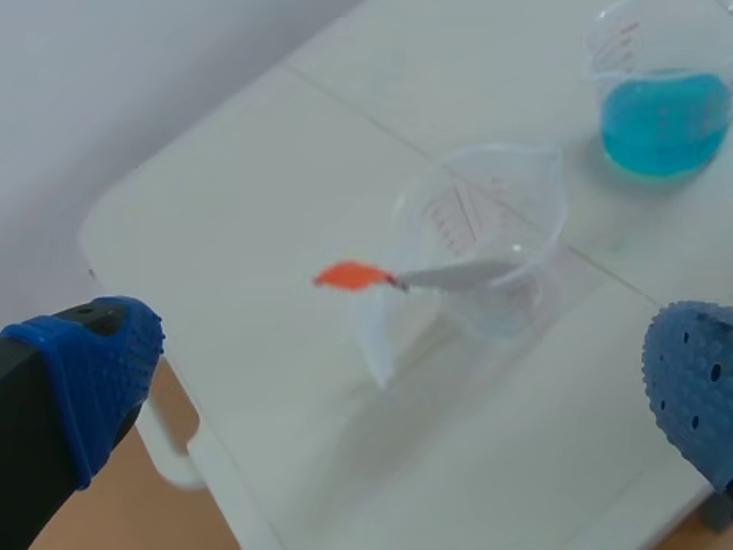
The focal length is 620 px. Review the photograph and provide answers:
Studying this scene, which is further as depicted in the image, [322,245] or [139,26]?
[139,26]

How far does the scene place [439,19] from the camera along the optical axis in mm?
610

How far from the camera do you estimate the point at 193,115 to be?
784mm

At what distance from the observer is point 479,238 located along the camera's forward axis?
402mm

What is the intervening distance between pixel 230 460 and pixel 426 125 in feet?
1.013

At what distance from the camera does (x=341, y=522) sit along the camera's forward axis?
1.085ft

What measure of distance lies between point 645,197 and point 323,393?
24.2cm

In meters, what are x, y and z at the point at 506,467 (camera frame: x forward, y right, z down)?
(0.327, 0.074, 0.102)

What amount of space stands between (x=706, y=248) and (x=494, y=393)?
0.502 ft

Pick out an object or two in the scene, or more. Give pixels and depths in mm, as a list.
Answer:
- plate (462, 276): 324 mm

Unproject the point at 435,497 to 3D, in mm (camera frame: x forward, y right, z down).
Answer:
(327, 37, 119)

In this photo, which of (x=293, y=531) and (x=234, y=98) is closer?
(x=293, y=531)

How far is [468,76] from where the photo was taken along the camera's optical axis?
0.542 meters

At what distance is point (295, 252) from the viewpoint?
476mm

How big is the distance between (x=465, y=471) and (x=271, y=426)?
12.5 cm

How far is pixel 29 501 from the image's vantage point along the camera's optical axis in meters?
0.082

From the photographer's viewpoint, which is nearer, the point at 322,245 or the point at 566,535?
the point at 566,535

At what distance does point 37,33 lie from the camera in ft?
2.098
